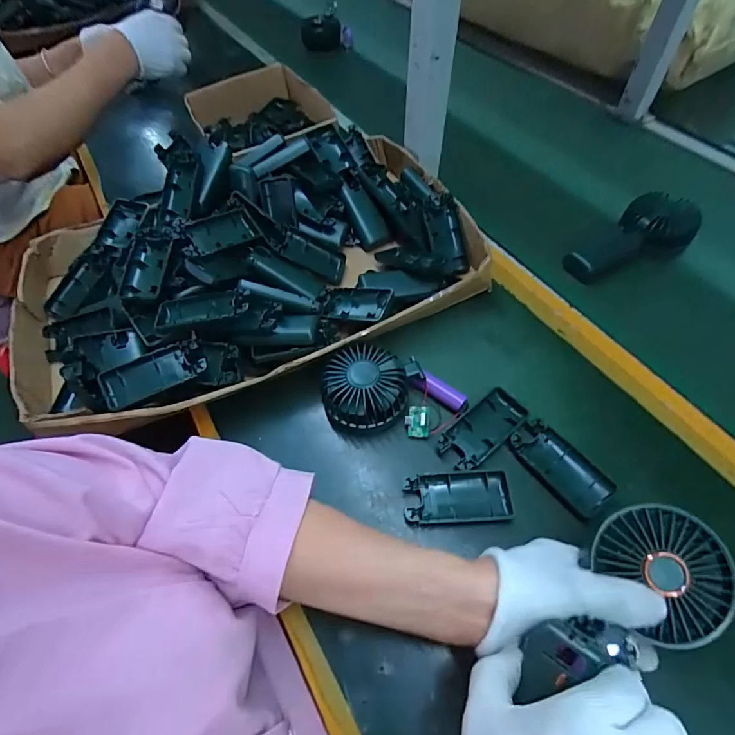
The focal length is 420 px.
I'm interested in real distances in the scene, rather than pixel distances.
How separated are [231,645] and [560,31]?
1227mm

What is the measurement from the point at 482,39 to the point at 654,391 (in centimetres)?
91.9

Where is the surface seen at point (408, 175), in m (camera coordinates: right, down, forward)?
(0.055, -0.258, 0.584)

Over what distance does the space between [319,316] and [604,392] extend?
0.308 metres

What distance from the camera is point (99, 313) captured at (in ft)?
1.528

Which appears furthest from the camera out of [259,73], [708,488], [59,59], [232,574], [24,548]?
[59,59]

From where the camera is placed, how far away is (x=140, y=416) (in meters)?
0.393

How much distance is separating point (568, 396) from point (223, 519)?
13.71 inches

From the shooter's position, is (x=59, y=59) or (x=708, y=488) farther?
(x=59, y=59)

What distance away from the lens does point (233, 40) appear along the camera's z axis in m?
0.956

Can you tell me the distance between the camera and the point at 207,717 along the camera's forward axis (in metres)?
0.206

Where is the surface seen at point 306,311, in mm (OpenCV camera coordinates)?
(-66, -60, 463)

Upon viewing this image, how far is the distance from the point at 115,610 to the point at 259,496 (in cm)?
10.3

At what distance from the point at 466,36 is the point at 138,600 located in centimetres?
118.7

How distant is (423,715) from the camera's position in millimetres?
288

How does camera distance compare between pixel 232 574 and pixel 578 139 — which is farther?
pixel 578 139

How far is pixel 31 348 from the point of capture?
0.459m

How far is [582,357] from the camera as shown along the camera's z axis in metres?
0.448

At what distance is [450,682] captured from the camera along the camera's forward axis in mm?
295

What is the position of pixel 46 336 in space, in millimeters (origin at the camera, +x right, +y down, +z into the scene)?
(-369, -34, 483)

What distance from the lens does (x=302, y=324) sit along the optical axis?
17.73 inches

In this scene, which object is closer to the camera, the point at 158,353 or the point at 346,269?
the point at 158,353

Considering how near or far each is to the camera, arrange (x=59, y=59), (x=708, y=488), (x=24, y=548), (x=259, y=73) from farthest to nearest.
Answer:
(x=59, y=59)
(x=259, y=73)
(x=708, y=488)
(x=24, y=548)
